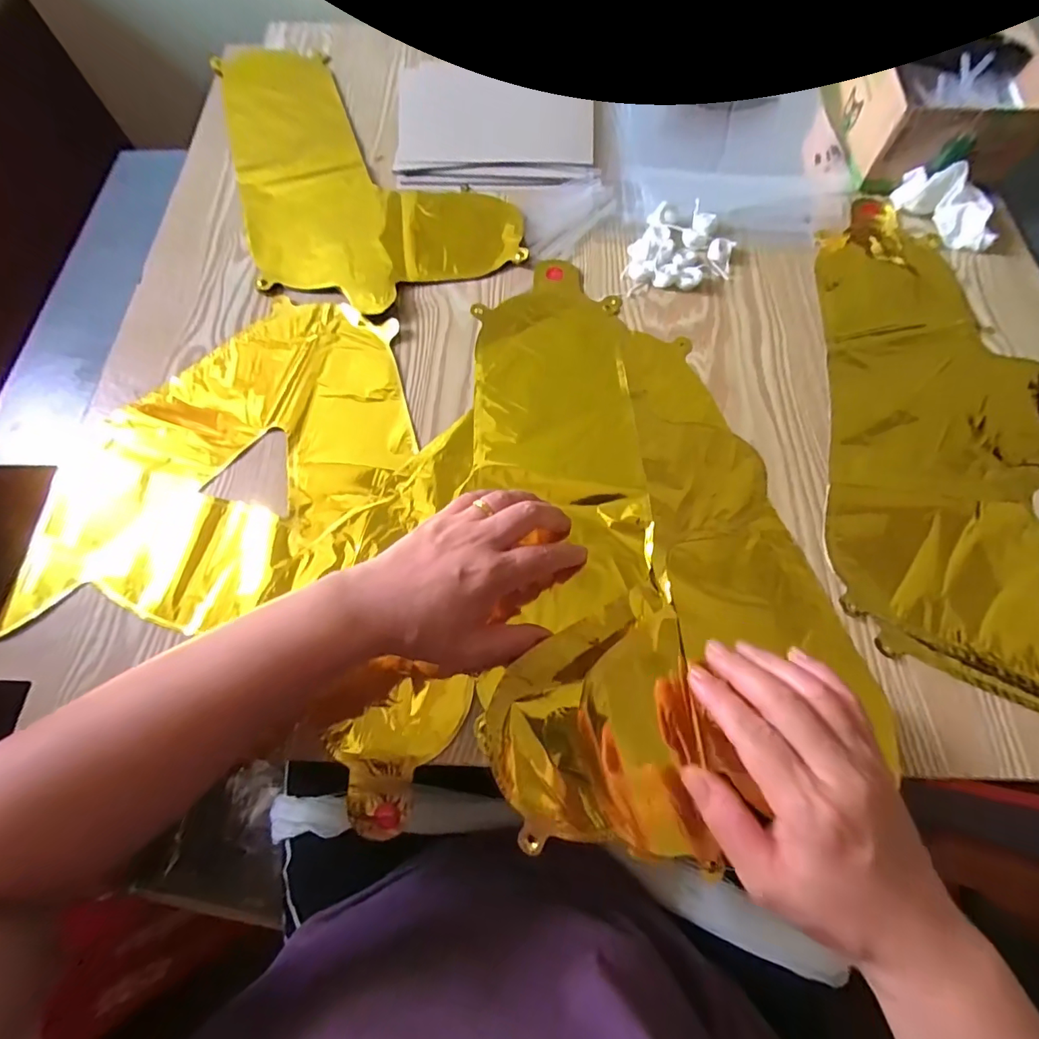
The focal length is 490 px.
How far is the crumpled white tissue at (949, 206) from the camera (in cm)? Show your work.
Edge pixels: (891, 203), (993, 204)
True span ~ 8.9 cm
Span in pixels = sqrt((993 - 891)**2 + (204 - 203)**2) = 102 px
Distance = focal length * true span / span in pixels = 490 * 8.9 / 102 = 42.8 cm
